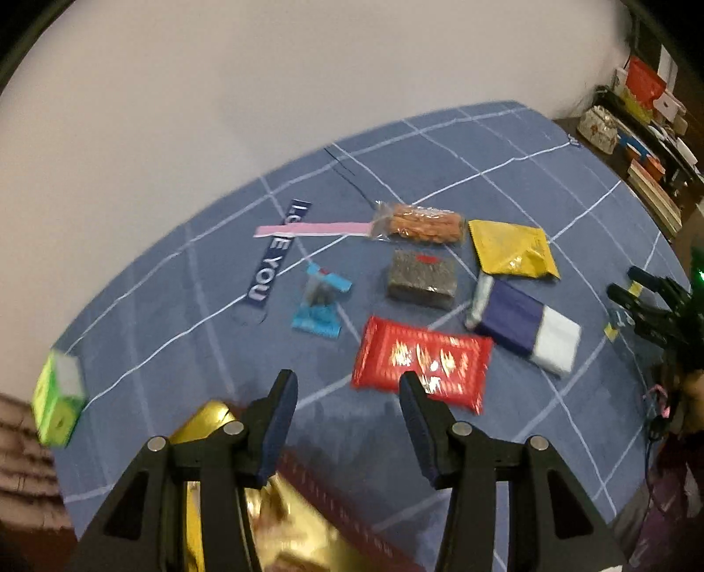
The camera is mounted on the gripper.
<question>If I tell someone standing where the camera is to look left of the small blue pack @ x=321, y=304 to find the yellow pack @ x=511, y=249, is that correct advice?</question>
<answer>No.</answer>
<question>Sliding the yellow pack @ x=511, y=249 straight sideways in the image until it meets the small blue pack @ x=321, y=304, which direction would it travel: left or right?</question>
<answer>Left.</answer>
